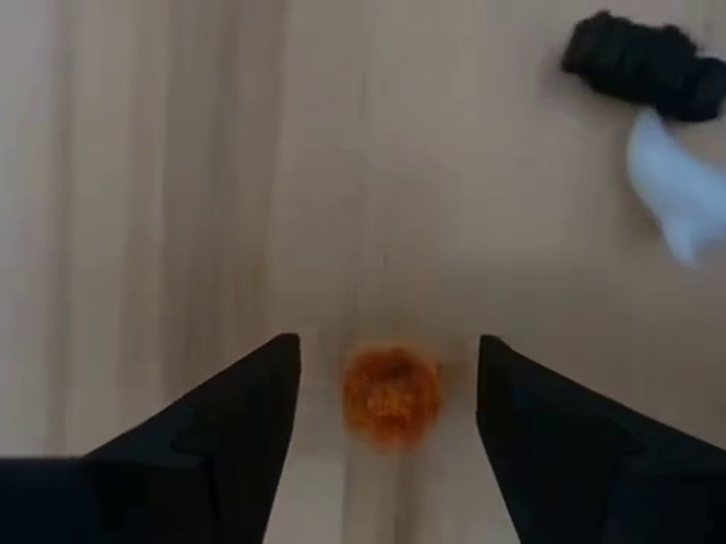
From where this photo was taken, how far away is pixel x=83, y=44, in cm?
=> around 10.5 cm
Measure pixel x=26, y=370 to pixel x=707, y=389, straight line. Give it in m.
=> around 0.160 m
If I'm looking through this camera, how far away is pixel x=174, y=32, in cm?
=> around 10.5 cm
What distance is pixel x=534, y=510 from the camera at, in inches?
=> around 3.1 in
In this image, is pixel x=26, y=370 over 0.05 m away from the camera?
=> yep
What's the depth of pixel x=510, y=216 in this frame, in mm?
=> around 109 mm
